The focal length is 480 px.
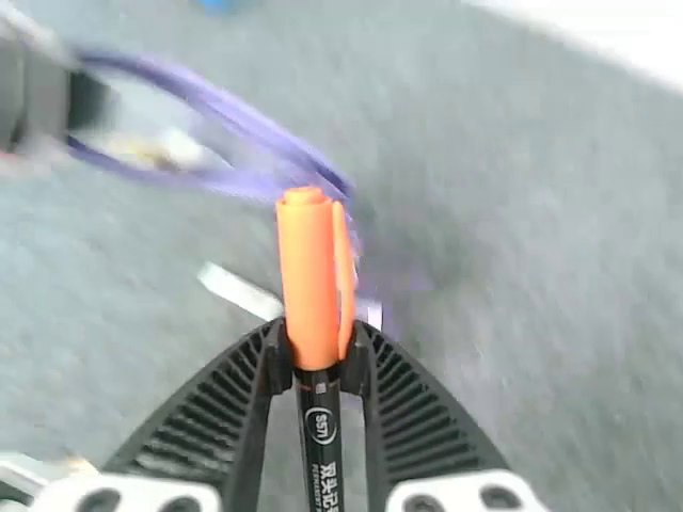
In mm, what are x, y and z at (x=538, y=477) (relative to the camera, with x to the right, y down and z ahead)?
(114, 135, 295)

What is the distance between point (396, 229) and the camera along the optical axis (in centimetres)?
38.1

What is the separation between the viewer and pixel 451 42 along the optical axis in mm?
465

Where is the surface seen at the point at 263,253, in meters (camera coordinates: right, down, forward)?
(-0.070, -0.003, 0.380)

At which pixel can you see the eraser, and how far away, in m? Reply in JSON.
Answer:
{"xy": [240, 289], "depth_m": 0.367}

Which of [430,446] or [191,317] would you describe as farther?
[191,317]

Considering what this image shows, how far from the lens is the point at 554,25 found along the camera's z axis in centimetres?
42.7

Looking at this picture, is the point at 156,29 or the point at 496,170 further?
the point at 156,29

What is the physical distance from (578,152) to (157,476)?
1.340ft

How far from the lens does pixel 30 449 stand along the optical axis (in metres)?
0.324

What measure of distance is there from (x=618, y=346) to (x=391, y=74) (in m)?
0.301

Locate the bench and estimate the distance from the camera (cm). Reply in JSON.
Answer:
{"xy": [535, 213], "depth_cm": 37.8}

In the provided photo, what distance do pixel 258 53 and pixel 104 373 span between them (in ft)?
1.064

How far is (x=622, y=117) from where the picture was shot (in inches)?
16.27

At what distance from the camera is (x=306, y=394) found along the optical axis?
0.126 metres

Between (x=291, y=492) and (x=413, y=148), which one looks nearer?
(x=291, y=492)

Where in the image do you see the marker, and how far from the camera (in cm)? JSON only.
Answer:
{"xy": [311, 273], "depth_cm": 11.7}

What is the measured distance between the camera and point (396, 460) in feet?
0.284

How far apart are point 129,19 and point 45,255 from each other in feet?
0.911

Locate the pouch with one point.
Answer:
[224,112]

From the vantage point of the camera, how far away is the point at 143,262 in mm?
383
